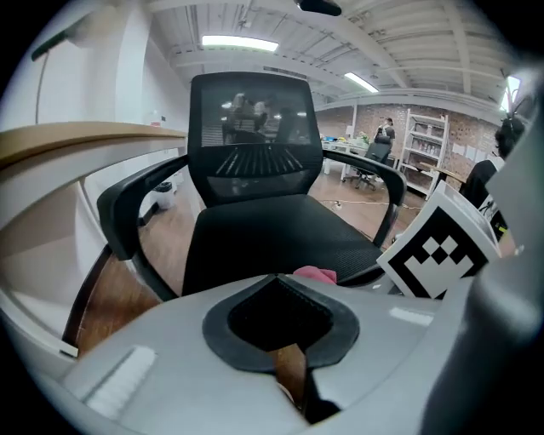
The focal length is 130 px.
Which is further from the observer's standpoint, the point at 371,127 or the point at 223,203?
the point at 371,127

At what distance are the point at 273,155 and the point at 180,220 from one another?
4.094 ft

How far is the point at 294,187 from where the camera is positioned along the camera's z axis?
0.548m

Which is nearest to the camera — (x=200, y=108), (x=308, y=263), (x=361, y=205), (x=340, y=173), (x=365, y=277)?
(x=365, y=277)

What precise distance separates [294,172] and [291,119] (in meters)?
0.208

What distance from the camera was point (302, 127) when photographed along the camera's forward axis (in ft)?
1.409

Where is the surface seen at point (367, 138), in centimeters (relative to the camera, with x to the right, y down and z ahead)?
(207.9, -172.4, 215.2)

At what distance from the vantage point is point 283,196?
0.563 m

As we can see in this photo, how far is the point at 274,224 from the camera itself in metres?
0.400

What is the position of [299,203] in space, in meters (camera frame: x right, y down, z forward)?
(0.110, -0.059, 0.513)

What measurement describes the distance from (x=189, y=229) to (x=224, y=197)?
2.841ft

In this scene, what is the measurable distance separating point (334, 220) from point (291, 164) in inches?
10.19

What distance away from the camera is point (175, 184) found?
5.939 ft

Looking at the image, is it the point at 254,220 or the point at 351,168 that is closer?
the point at 254,220

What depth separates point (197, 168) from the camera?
361 mm

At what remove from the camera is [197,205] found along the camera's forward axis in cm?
84.1

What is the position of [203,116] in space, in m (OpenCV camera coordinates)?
(-0.226, -0.335, 0.330)

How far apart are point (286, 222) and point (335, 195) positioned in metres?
1.625

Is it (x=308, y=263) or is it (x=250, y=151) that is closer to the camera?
(x=308, y=263)

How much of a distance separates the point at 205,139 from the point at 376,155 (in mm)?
2798

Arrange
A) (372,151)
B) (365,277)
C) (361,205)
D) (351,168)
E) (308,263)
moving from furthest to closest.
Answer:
(351,168) > (372,151) > (361,205) > (308,263) > (365,277)

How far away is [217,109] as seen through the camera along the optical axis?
0.342 metres

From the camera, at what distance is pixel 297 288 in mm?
84
